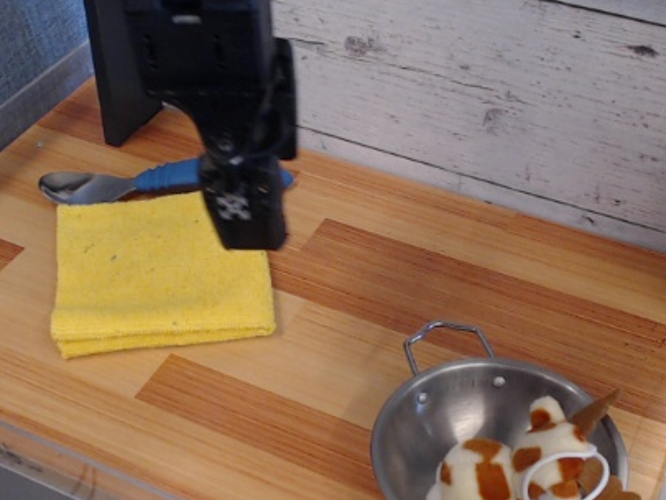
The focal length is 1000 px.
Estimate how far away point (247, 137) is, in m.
0.351
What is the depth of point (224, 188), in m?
0.361
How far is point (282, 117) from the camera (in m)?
0.425
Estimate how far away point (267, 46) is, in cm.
35.4
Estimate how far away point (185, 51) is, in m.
0.353
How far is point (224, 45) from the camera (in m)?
0.350
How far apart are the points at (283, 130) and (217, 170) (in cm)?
7.8
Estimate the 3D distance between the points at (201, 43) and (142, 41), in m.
0.021
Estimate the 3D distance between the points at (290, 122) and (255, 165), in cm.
7.1
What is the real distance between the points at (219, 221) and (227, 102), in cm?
4.6
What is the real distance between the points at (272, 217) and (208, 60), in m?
0.062
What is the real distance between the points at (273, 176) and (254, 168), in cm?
0.8
